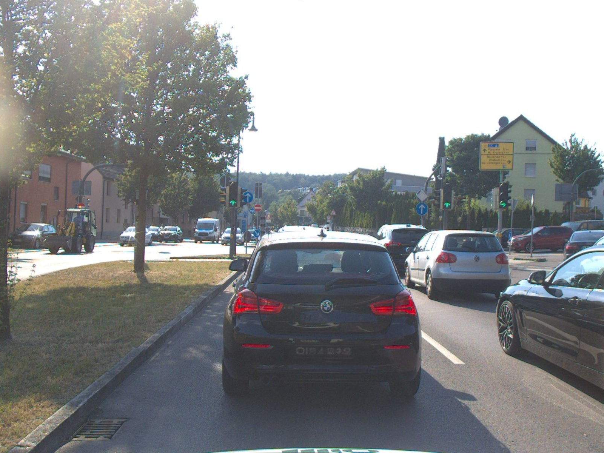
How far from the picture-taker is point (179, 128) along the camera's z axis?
1499cm

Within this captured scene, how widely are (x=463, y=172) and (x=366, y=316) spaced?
50.5m

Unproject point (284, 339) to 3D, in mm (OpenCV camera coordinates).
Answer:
(-142, 857, 4844)

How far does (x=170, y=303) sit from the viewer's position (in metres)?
10.9

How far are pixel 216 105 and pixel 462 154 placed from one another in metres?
40.1

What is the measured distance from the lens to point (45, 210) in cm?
4882

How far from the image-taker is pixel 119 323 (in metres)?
8.41

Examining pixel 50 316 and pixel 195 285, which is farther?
pixel 195 285

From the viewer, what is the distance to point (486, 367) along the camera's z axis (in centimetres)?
674

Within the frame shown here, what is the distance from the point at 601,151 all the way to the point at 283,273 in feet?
200

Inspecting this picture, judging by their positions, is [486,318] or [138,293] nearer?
[486,318]

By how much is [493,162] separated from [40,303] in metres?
22.5

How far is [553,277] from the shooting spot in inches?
263

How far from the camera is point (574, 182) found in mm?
53908

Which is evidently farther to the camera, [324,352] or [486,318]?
[486,318]

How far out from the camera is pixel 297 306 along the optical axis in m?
4.88

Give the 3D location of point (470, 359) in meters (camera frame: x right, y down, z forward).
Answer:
(1.98, 1.48, 7.17)

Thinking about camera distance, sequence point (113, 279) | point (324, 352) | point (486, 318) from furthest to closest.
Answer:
point (113, 279)
point (486, 318)
point (324, 352)

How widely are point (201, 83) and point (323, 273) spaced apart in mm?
13522

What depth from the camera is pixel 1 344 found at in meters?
6.68

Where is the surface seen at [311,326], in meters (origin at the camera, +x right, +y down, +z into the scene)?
(0.08, 0.76, 4.83)

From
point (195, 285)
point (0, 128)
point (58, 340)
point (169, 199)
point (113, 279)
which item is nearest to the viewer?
point (0, 128)

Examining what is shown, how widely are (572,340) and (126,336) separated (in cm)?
547
